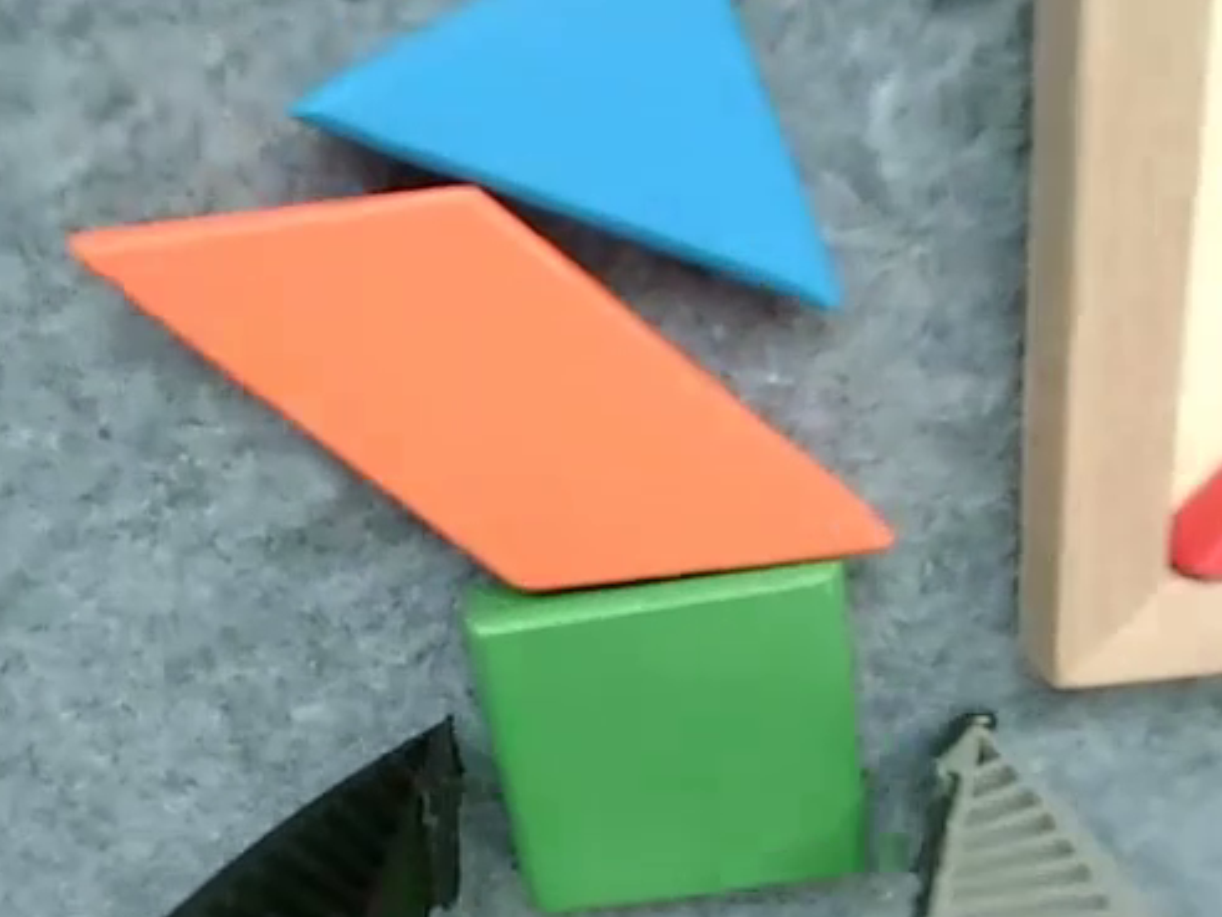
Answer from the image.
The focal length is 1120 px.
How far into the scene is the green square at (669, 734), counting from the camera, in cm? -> 10.6 cm.
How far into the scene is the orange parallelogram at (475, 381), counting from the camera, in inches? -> 3.8 in.
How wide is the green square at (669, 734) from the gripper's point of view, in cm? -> 3.4 cm.
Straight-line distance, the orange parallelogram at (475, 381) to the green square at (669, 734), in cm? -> 3.8 cm.
